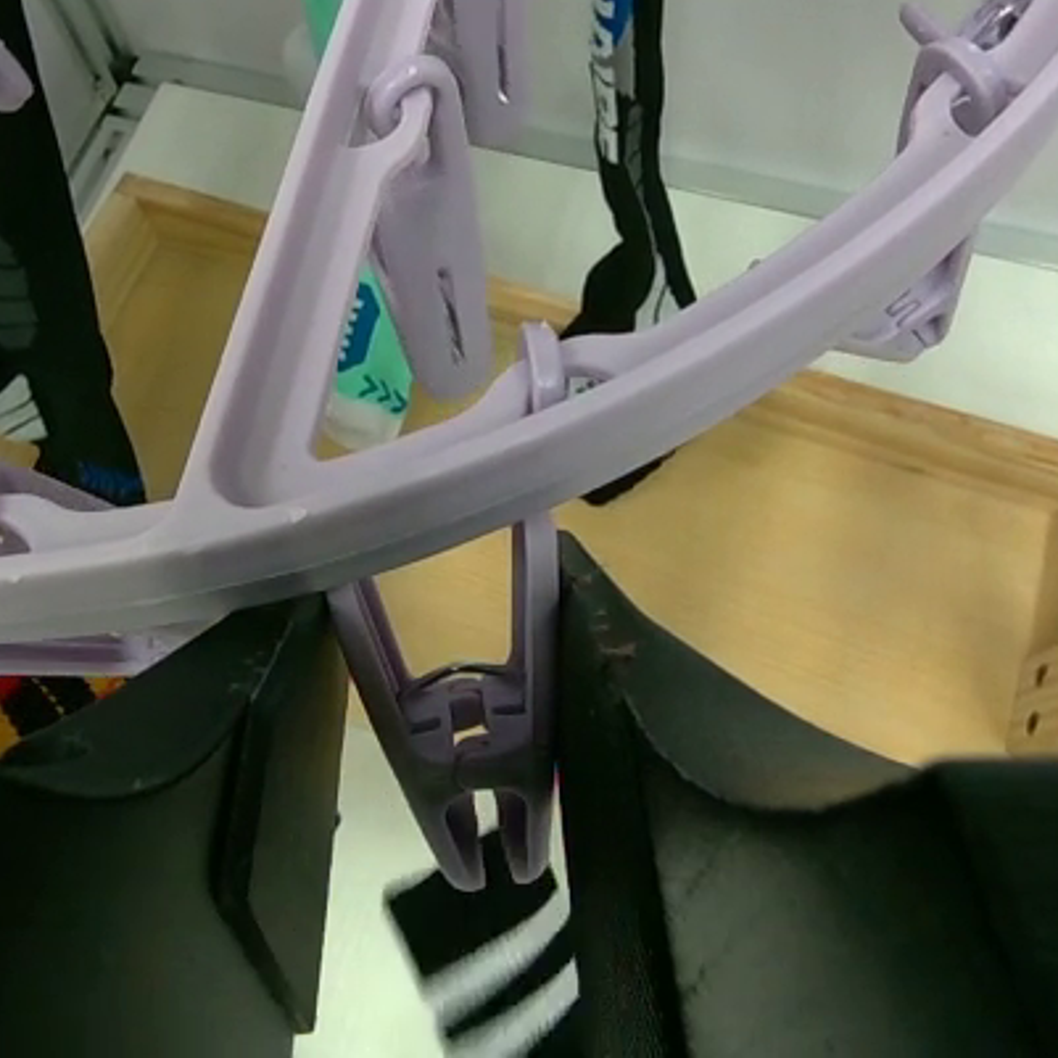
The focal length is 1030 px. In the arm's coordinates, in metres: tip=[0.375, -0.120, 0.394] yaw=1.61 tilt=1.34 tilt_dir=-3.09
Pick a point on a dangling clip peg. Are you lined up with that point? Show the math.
Dangling clip peg: pixel (476, 729)
Spot straight below the gripper: (487, 825)
Error right in the picture ≈ 0.005 m
Error up in the picture ≈ -0.026 m, ignoring height (the point only appears above the landing spot because of the viewpoint)
Picture right, in the arm's axes = (cos(yaw), sin(yaw)) = (cos(1.61), sin(1.61)) = (-0.039, 0.999)
Picture up, in the arm's axes = (-sin(yaw), cos(yaw)) = (-0.999, -0.039)
Move = error right × picture right + error up × picture up = 0.005 × (-0.039, 0.999) + (-0.026) × (-0.999, -0.039) = (0.026, 0.006) m
New position = tip + move = (0.375, -0.120) + (0.026, 0.006) = (0.401, -0.114) m
Length of the move = √(0.026² + 0.006²) = 0.027 m
Lined up (within 0.02 m)? 0.027 ≥ 0.02, so no
